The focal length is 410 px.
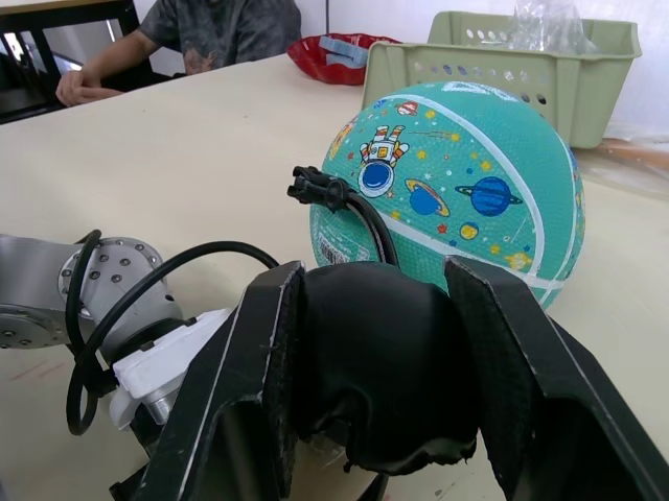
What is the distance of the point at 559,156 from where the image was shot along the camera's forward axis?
22.4 centimetres

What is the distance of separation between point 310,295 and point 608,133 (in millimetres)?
574

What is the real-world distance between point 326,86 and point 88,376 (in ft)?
2.159

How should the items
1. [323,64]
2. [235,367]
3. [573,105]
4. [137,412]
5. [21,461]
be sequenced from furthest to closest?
1. [323,64]
2. [573,105]
3. [21,461]
4. [137,412]
5. [235,367]

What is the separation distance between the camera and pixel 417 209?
0.693ft

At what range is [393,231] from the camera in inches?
8.50

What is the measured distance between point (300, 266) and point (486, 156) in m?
0.150

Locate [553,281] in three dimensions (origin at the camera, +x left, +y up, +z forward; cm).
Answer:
(-12.3, -1.9, 22.6)

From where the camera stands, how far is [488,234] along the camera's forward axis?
0.670 feet

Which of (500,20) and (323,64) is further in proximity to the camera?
(323,64)

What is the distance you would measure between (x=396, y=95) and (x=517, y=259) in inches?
4.89

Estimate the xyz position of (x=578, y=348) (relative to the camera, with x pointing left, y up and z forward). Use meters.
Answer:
(-0.038, -0.015, 0.062)

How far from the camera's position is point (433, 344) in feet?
0.252

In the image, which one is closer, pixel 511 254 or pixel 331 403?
pixel 331 403

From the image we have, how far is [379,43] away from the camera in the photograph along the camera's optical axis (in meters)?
0.535

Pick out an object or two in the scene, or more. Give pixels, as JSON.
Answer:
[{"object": "needle", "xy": [319, 189]}]

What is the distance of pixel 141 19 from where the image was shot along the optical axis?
131.8 centimetres

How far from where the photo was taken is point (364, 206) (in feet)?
0.638
